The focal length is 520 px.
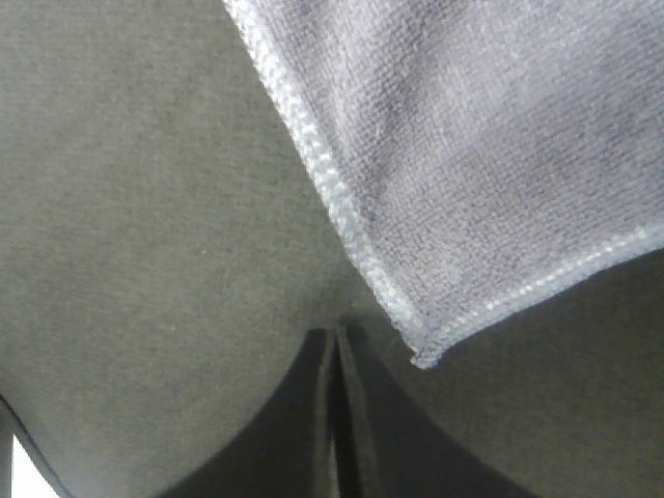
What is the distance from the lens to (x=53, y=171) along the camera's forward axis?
151mm

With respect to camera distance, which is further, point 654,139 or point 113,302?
point 113,302

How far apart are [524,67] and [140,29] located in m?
0.09

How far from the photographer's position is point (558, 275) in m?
0.12

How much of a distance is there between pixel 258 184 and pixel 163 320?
52 mm

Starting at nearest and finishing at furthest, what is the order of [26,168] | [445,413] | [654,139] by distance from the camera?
[654,139] < [445,413] < [26,168]

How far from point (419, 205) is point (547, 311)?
3.8 centimetres

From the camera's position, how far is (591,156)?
0.11m

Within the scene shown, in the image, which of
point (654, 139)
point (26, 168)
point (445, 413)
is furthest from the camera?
point (26, 168)

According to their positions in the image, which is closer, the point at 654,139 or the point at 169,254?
the point at 654,139

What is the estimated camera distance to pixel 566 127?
111 mm

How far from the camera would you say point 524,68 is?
0.362 ft

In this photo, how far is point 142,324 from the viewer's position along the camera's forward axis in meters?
0.15

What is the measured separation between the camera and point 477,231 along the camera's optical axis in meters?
0.12

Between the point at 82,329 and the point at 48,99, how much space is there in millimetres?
69

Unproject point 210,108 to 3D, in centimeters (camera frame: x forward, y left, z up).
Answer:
(13.3, 3.1, 3.1)

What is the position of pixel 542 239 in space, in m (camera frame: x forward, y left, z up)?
(0.118, -0.047, -0.002)

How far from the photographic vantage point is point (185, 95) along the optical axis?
13.4 centimetres

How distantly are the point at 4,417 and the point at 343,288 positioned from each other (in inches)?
5.22

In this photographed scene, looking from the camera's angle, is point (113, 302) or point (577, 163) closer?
point (577, 163)

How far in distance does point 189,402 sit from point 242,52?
101 millimetres

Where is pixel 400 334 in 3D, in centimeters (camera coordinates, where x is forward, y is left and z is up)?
(13.2, -1.8, -2.6)

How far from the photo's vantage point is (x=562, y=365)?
0.12 m
